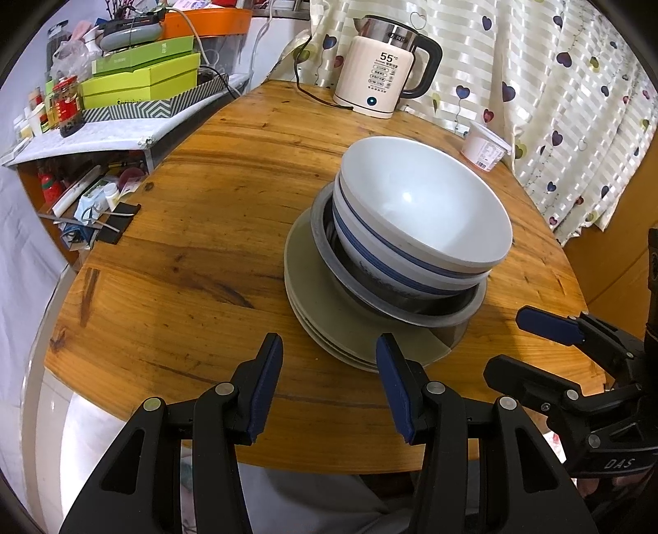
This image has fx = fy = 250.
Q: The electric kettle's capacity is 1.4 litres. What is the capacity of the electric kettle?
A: 1.4 litres
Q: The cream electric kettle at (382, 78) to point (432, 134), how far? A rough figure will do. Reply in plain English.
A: Point (432, 134) lies at a distance from the cream electric kettle at (382, 78) of about 8 in.
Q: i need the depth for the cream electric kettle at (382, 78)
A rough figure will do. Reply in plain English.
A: The range from the camera to the cream electric kettle at (382, 78) is 15 in.
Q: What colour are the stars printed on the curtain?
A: The curtain is printed with hearts in several colours, not stars.
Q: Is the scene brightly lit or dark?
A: Brightly lit
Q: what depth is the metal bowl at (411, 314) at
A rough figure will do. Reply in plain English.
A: In this image, the depth of the metal bowl at (411, 314) is roughly 5 in.
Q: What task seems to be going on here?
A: Stacking or unstacking dishes
